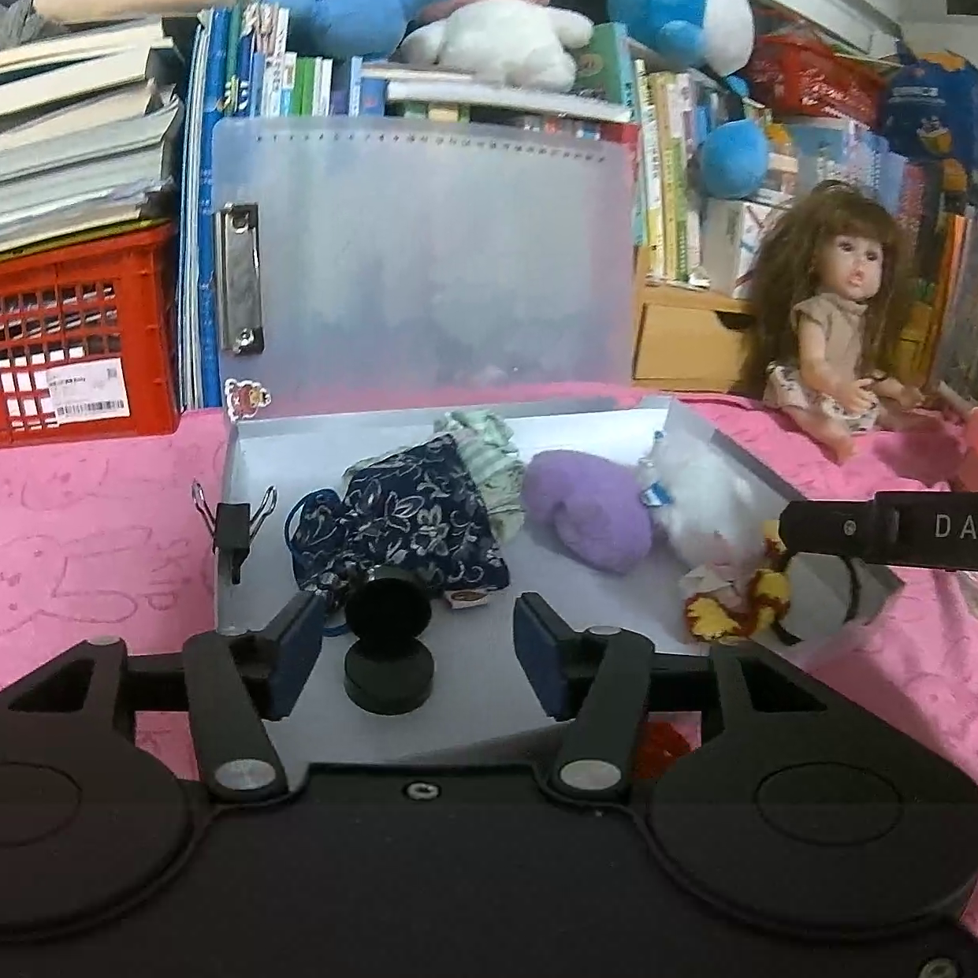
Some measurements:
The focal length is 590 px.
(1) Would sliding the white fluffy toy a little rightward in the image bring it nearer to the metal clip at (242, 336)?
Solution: No.
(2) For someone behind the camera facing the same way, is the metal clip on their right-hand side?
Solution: No.
